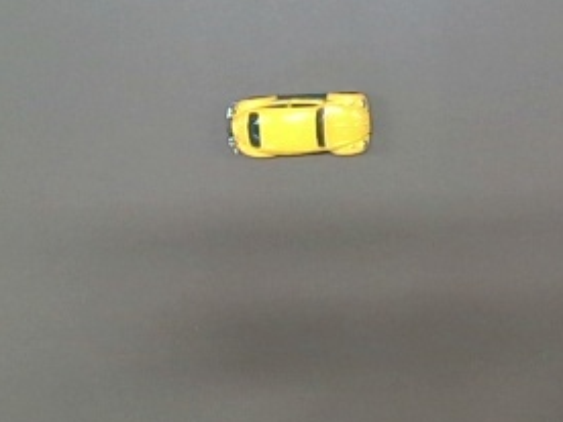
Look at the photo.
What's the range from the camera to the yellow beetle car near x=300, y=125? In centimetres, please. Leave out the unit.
58.5
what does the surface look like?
it's a plain, smooth grey surface with some soft darker shadows.
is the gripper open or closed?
can't tell, the gripper isn't visible in this photo.
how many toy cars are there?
just one
